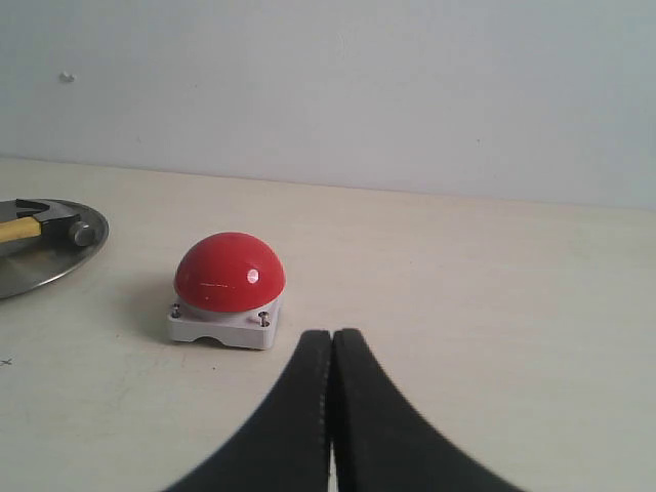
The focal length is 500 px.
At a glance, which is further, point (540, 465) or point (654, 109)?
point (654, 109)

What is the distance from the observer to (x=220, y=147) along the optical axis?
0.700 m

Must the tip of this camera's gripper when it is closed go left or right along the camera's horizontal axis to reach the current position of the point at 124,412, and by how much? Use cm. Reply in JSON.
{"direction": "left", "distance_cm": 13.9}

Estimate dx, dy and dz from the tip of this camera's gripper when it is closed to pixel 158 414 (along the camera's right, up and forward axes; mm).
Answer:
(-116, -94, 226)

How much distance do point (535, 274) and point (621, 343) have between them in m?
0.111

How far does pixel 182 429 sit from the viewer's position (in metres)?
0.336

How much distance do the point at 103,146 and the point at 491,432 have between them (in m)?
0.623

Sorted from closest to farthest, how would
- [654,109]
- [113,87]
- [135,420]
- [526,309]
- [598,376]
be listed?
1. [135,420]
2. [598,376]
3. [526,309]
4. [654,109]
5. [113,87]

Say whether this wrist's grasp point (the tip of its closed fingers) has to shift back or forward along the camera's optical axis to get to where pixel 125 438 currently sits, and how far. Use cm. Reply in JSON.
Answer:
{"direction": "forward", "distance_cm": 20.8}

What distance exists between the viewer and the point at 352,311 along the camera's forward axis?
0.458m

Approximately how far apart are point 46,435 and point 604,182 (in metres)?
0.663

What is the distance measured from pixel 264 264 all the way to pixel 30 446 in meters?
0.192

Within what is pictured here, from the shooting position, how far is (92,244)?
0.520 metres

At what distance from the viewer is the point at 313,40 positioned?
611 millimetres

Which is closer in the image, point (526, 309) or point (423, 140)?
point (526, 309)

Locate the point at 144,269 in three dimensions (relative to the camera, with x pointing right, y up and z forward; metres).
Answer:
(-0.182, -0.042, 0.505)

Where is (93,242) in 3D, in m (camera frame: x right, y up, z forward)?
(-0.239, -0.016, 0.523)

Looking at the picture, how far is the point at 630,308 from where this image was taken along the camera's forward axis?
48.3 centimetres

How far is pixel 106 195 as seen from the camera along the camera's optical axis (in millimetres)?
653

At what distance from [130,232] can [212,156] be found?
184 mm

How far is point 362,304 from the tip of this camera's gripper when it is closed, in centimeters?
35.0

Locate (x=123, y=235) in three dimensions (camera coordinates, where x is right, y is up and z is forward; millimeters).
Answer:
(-225, -9, 563)

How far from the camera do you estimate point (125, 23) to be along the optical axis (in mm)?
628

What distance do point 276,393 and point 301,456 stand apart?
2.0 centimetres

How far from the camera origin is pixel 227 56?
2.081 feet

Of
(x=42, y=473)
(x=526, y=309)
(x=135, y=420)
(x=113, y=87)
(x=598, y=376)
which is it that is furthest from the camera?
(x=113, y=87)

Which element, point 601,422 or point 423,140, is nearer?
point 601,422
